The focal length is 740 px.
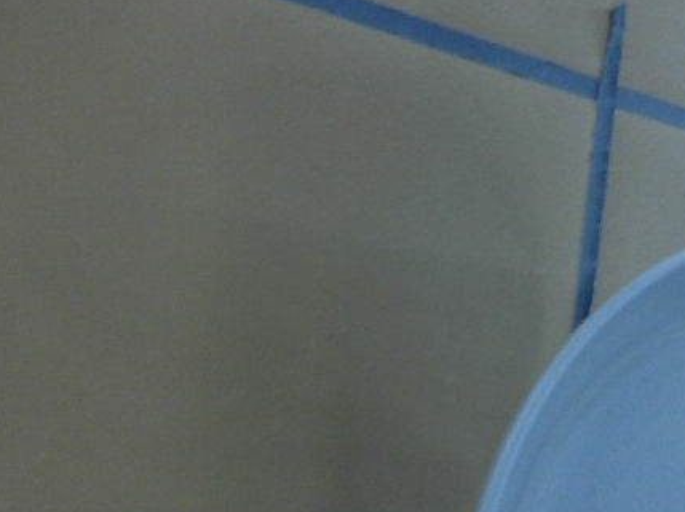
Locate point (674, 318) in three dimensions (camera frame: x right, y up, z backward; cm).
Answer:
(9.4, -1.8, -20.4)

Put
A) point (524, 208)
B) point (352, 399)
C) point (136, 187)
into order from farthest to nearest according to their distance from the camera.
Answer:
1. point (524, 208)
2. point (352, 399)
3. point (136, 187)

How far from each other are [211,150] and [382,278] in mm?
77

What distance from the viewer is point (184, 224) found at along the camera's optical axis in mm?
253

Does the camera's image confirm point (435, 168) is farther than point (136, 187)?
Yes

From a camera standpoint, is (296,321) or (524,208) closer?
(296,321)

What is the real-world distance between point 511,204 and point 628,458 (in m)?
0.130

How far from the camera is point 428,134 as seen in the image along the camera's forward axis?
0.291 m

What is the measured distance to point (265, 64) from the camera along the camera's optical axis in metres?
0.267

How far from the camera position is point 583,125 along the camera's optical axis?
321mm

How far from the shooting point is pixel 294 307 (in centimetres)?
26.7

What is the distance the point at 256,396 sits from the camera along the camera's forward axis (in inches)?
10.25

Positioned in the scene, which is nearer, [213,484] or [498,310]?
[213,484]

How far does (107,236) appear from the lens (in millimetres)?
243

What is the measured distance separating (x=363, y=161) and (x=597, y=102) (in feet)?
0.391

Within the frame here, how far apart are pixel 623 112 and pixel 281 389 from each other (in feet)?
0.645

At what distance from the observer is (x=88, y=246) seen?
24.1 centimetres

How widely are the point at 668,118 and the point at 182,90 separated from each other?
8.71 inches

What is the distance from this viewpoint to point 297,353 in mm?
267

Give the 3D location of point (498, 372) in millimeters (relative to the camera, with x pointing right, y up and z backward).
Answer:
(60, -44, -278)

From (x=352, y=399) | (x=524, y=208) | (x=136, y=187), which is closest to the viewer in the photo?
(x=136, y=187)

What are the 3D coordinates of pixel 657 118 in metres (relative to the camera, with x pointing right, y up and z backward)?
(0.145, 0.064, -0.335)

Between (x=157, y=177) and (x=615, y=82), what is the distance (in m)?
0.206
